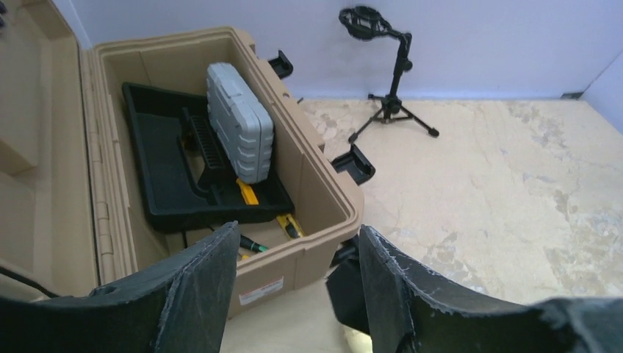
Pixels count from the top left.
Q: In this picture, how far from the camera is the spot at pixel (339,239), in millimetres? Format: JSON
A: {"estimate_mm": 316}
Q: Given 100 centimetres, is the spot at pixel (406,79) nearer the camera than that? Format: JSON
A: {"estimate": true}
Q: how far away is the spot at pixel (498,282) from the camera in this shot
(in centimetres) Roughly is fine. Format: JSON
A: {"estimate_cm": 48}
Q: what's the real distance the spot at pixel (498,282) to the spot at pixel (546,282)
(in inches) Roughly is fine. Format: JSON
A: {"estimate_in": 3}
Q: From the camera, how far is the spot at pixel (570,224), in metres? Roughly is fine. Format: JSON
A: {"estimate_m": 0.56}
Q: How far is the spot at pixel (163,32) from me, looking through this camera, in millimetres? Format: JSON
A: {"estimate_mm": 608}
